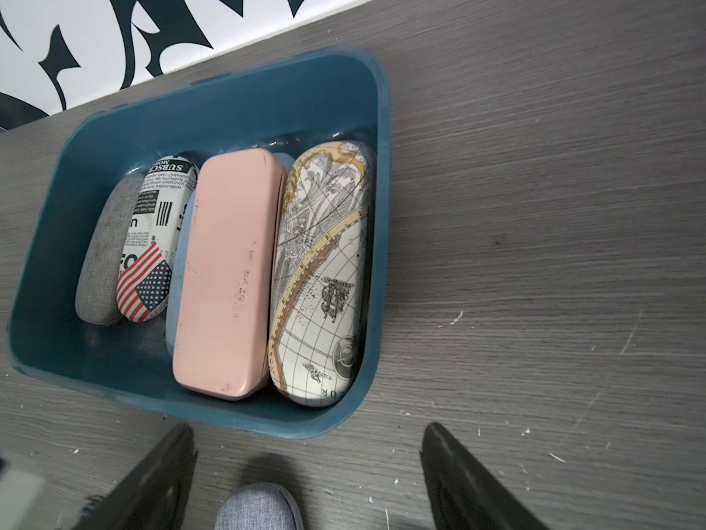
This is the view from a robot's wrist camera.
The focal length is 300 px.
how far is the dark teal storage box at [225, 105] in front of gripper along the direction its pointing
Answer:
24.0 cm
Current distance from fingertips to the grey felt case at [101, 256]?
Answer:
30.7 cm
does the tool need to go right to center on the dark teal storage box
Write 1 for yes and 0 for no.
Answer:
0
Are my fingertips within 60 cm of the flag? Write 1 for yes and 0 for no.
Answer:
1
